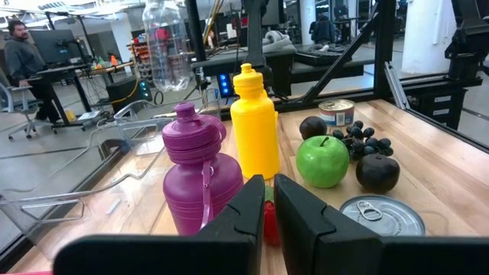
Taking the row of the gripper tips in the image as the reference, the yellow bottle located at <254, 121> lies above it.
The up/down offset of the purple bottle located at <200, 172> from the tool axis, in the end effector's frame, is 37 millimetres down.
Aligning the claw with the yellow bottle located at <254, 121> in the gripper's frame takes 2 millimetres to the right and 51 millimetres down.
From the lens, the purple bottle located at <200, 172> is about 200 millimetres away.
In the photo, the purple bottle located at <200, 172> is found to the left of the gripper.
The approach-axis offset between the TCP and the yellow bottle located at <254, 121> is 279 millimetres.
